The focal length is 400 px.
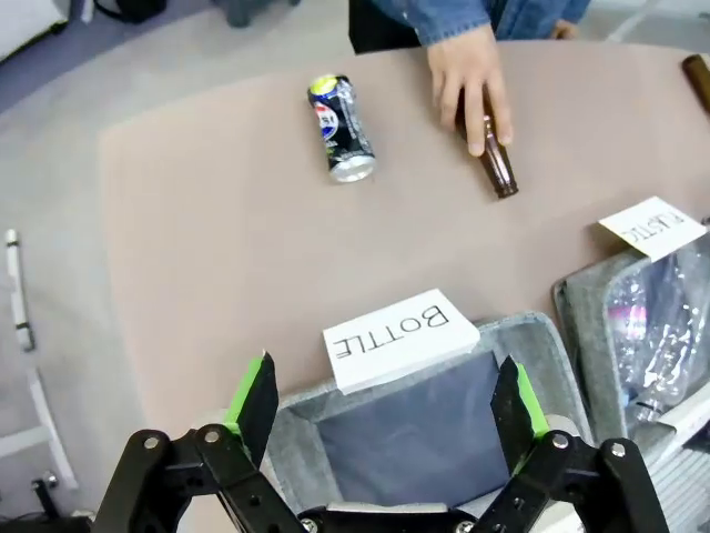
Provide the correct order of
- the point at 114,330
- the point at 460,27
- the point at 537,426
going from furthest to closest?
the point at 114,330 → the point at 460,27 → the point at 537,426

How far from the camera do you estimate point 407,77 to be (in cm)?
48.1

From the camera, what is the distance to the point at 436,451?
0.40 m

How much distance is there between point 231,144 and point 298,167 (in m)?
0.09

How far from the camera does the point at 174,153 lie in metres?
0.42

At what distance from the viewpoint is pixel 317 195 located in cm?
43.7

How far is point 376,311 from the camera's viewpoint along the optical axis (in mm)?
405

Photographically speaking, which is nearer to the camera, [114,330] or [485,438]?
[485,438]

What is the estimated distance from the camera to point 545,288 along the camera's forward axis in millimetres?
459

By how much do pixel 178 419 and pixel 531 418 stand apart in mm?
378

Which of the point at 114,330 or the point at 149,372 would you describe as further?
the point at 114,330

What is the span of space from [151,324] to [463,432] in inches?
14.02

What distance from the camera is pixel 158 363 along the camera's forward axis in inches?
15.06

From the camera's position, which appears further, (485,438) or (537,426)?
(485,438)

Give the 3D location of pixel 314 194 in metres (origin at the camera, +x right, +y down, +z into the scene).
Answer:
(-0.054, -0.103, 0.437)

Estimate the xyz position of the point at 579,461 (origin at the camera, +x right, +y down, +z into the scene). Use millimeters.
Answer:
(57, 46, 88)

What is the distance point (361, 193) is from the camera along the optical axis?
0.44 metres

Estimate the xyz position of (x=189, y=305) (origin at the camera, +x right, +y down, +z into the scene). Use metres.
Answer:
(-0.184, 0.020, 0.397)

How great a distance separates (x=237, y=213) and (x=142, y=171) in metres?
0.14

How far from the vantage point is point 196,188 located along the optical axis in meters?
0.42

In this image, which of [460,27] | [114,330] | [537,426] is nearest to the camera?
[537,426]

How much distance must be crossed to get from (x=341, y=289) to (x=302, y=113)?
0.718ft

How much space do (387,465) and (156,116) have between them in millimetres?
493
